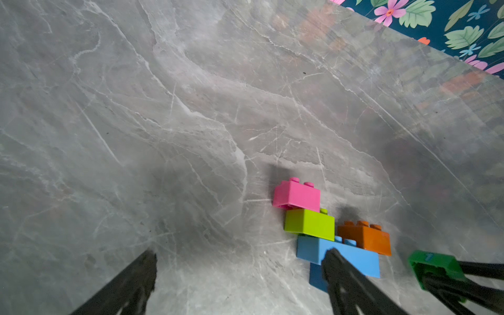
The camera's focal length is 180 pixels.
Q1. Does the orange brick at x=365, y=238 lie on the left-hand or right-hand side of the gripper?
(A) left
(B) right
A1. (B)

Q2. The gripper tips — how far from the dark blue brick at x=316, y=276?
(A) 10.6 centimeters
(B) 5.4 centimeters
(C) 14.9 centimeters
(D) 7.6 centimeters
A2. (A)

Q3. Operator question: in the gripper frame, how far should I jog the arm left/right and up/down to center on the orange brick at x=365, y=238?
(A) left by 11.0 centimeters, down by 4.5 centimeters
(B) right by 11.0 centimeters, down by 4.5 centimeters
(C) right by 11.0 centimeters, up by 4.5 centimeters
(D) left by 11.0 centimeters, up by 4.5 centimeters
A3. (B)

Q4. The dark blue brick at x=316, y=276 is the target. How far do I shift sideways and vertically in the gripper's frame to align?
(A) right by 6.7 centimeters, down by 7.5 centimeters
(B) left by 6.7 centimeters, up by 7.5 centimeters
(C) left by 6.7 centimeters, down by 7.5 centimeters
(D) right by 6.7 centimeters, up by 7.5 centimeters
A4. (A)

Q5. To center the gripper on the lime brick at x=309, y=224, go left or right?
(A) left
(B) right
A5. (B)

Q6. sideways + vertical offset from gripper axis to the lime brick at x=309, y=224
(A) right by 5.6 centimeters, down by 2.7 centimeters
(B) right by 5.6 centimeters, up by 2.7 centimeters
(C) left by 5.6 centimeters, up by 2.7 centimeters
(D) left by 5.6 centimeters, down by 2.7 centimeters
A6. (A)

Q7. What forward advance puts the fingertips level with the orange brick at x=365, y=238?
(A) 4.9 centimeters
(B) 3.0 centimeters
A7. (A)

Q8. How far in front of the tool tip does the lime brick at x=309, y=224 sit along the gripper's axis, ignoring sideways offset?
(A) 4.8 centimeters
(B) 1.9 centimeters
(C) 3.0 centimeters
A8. (A)

